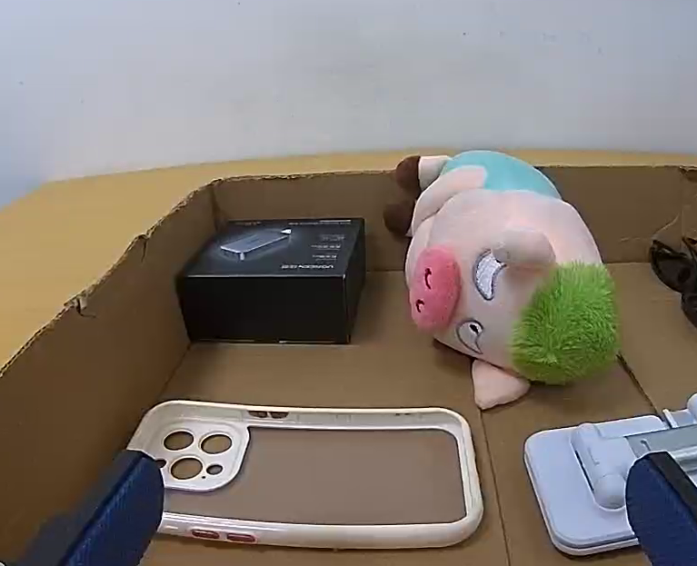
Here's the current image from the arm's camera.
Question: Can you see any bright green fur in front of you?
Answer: Yes, there is a tuft of bright green fur in view.

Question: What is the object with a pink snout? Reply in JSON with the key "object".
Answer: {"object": "pig plush toy"}

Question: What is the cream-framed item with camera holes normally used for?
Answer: It is normally used to protect a phone from knocks and scratches.

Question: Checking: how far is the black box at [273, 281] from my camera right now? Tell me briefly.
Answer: Depth: 31.4 cm.

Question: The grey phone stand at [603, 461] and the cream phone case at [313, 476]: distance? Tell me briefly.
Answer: Close to 11.9 cm.

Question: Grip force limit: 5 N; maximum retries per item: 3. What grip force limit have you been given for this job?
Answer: My grip force limit for this job is 5 N.

